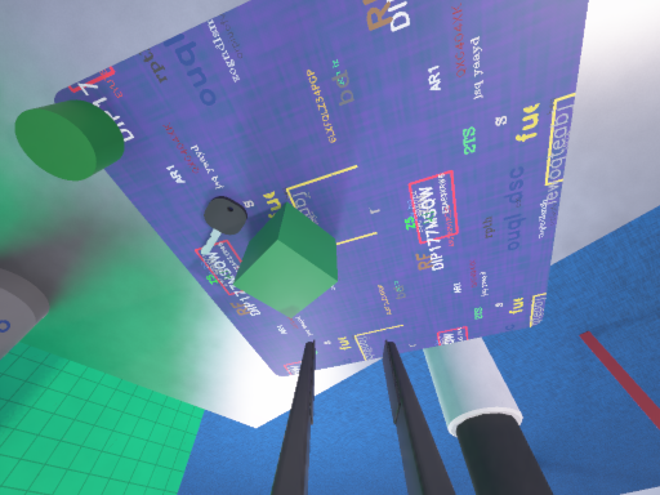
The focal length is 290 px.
By how much should the gripper move forward to bring its tips level with the cap located at (x=70, y=138)?
A: 0.061 meters
B: 0.038 meters
=> A: 0.061 meters
Pixel (x=458, y=279): how far in front of the fingers, along the direction the hand points?
A: 0.160 meters
B: 0.096 meters
=> B: 0.096 meters
How far left/right must the TCP travel to sit in line with the cube located at (x=288, y=262)?
A: 0.034 meters right
B: 0.034 meters left
=> B: 0.034 meters left
How far is the fingertip position from the key located at (x=223, y=219)?
A: 0.124 meters
B: 0.057 meters
=> A: 0.124 meters
Sideways adjustment for the cap located at (x=70, y=138)?
A: 0.140 meters left
B: 0.140 meters right
=> A: 0.140 meters left
How far is pixel (x=517, y=23) from the end of the gripper fingers?
A: 0.083 meters
B: 0.180 meters
=> B: 0.180 meters
how far left-right is pixel (x=468, y=105) relative to the hand
A: 0.069 meters left
B: 0.069 meters right
=> B: 0.069 meters right
How far does the camera sit from the cube located at (x=288, y=262)?
A: 0.168 meters
B: 0.080 meters
C: 0.116 meters
D: 0.056 meters
=> A: 0.168 meters
